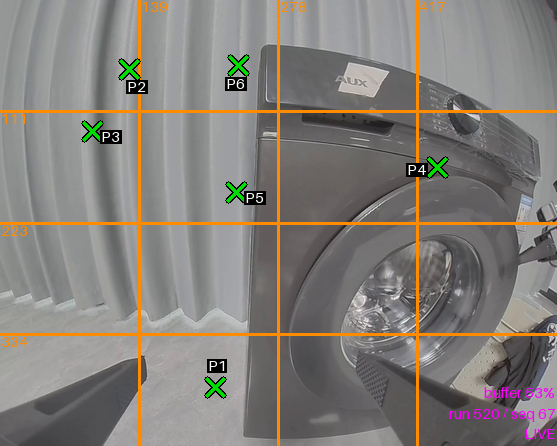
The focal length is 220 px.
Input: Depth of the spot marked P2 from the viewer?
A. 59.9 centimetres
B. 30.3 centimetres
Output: A.
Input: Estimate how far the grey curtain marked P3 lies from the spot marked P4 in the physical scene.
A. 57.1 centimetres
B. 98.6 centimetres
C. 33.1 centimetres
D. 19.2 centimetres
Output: B.
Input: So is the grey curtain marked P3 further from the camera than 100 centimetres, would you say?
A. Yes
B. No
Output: B.
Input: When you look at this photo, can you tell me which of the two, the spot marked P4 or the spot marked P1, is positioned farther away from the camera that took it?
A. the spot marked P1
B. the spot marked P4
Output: A.
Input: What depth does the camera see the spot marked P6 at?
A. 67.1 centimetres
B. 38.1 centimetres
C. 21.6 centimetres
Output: A.
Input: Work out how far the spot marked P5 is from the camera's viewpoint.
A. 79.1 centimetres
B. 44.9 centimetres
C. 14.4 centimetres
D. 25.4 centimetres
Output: A.
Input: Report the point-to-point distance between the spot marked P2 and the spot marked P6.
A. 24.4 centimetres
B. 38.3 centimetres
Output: B.
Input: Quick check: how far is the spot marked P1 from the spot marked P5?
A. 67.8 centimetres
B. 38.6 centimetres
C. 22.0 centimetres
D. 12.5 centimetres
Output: A.
